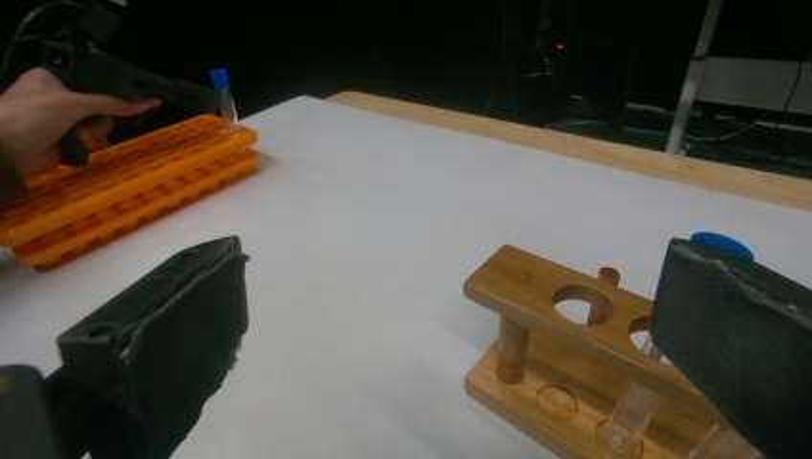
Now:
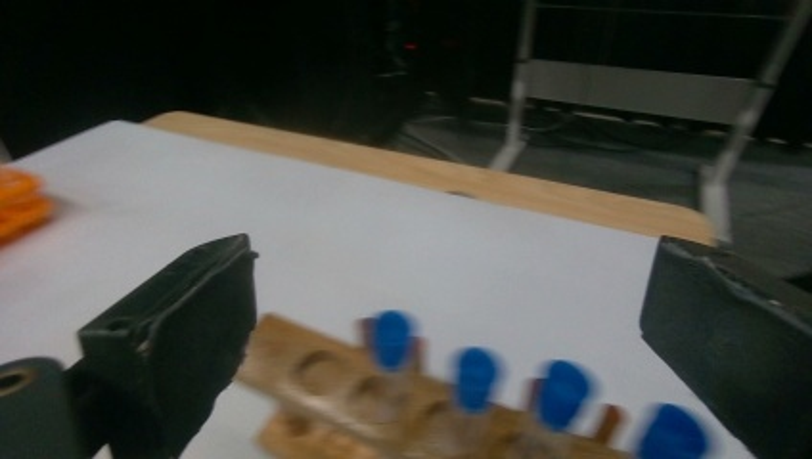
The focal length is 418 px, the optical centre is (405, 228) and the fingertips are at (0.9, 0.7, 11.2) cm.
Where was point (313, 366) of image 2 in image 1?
[560, 301]
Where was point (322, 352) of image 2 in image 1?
[579, 287]
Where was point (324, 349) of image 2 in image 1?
[579, 284]
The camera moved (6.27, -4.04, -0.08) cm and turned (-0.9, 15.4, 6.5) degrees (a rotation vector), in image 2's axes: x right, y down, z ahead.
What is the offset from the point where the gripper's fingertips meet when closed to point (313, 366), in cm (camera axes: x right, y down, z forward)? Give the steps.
In image 1: (560, 301)
Lens distortion: small
Without the rotation = (560, 301) rotated by (0.9, -15.4, -6.5) degrees = (447, 279)
Shift in x = 447 - 313 = 134 px
Pixels from centre = 447 - 405 = 42 px
Depth = (focal length * move right - pixels from centre * move ahead) / shift = (418 * 6.27 - 42 * (-0.08)) / 134 = (2620.86 - (-3.36)) / 134 = 2624.22 / 134 = 19.6 cm
Right of the camera = (x - centre x) * depth / focal length = (313 - 405) * 19.6 / 418 = -4.3 cm
Down from the camera = (y - centre y) * depth / focal length = (366 - 228) * 19.6 / 418 = 6.5 cm
Offset = (right, down, depth) - fingertips = (-4.3, 6.5, 19.6) - (0.9, 0.7, 11.2) = (-5.2, 5.8, 8.4) cm
Would the fingertips close on that exact spot? no
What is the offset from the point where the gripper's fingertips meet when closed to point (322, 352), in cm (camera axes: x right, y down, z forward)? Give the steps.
In image 1: (579, 287)
Lens distortion: small
Without the rotation = (579, 287) rotated by (0.9, -15.4, -6.5) degrees = (462, 264)
Shift in x = 462 - 322 = 140 px
Pixels from centre = 462 - 405 = 57 px
Depth = (focal length * move right - pixels from centre * move ahead) / shift = (418 * 6.27 - 57 * (-0.08)) / 140 = (2620.86 - (-4.56)) / 140 = 2625.42 / 140 = 18.8 cm
Right of the camera = (x - centre x) * depth / focal length = (322 - 405) * 18.8 / 418 = -3.7 cm
Down from the camera = (y - centre y) * depth / focal length = (352 - 228) * 18.8 / 418 = 5.6 cm
Offset = (right, down, depth) - fingertips = (-3.7, 5.6, 18.8) - (0.9, 0.7, 11.2) = (-4.6, 4.9, 7.6) cm
Would the fingertips close on that exact spot? no
